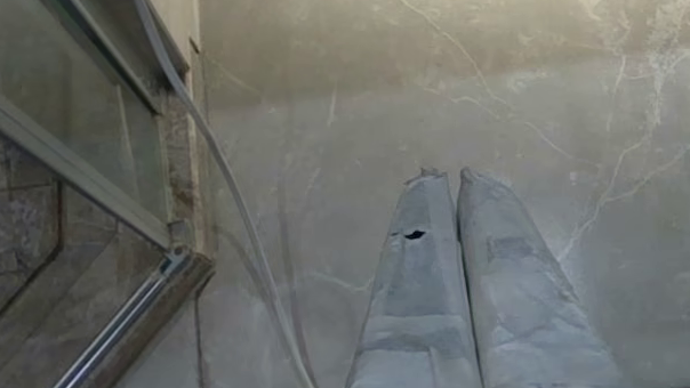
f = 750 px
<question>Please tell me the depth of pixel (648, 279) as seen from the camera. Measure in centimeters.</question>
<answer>That's 57.9cm.</answer>
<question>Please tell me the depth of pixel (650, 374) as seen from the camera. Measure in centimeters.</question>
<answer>That's 55.8cm.</answer>
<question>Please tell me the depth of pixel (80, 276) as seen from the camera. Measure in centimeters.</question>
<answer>That's 58.1cm.</answer>
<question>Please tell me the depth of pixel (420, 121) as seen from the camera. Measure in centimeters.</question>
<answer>That's 63.1cm.</answer>
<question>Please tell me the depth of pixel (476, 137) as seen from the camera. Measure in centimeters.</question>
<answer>That's 62.4cm.</answer>
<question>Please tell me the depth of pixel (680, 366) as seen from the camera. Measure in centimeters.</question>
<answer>That's 55.7cm.</answer>
